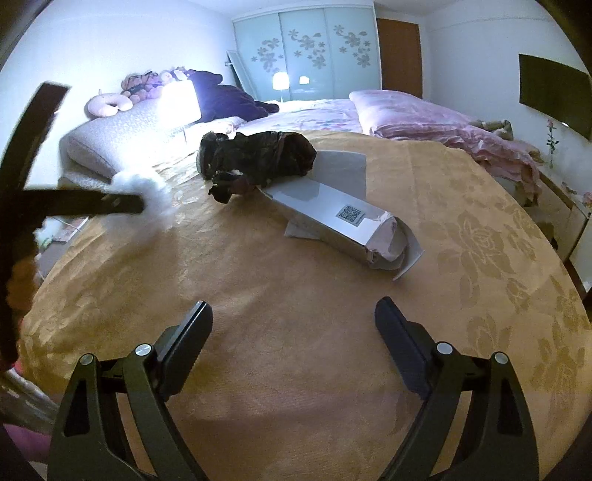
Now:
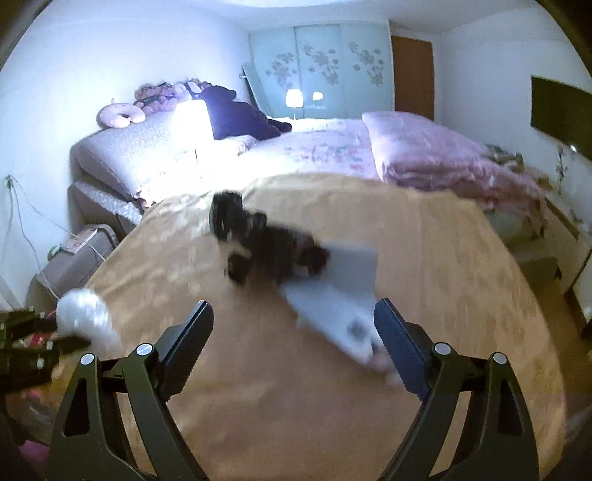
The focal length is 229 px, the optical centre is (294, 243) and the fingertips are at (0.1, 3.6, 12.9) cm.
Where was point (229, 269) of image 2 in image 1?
[214, 188]
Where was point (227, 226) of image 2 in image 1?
[213, 167]
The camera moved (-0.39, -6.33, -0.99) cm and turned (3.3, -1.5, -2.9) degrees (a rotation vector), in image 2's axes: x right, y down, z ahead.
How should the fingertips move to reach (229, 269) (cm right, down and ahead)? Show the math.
Same point in image 1: (214, 188)
Lens distortion: small
Corrected for the turn = (214, 188) rotated by (-3.3, 1.5, 2.9) degrees = (224, 198)
Shift in y = 198 - 269 = -71 px
Pixels from centre = 198 - 243 = -45 px
Depth = (focal length · move down - pixels from centre · move ahead) / shift = (229 · (-6.33) - (-45) · (-0.99)) / (-71) = (-1449.57 - 44.55) / (-71) = -1494.12 / (-71) = 21.0 cm
Right of the camera ≈ -6.1 cm
Down from the camera ≈ 2.5 cm
Offset = (right, down, depth) - fingertips = (-6.1, 2.5, 21.0) - (0.1, 3.6, 12.9) = (-6.2, -1.1, 8.1) cm
Is that point where the fingertips would close? no
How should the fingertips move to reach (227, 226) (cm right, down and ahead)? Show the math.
Same point in image 1: (213, 167)
Lens distortion: too large to triangulate
Depth ≈ 27.1 cm
Right of the camera ≈ -8.2 cm
Down from the camera ≈ -2.0 cm
Offset = (right, down, depth) - fingertips = (-8.2, -2.0, 27.1) - (0.1, 3.6, 12.9) = (-8.3, -5.6, 14.2) cm
Is that point where the fingertips would close? no
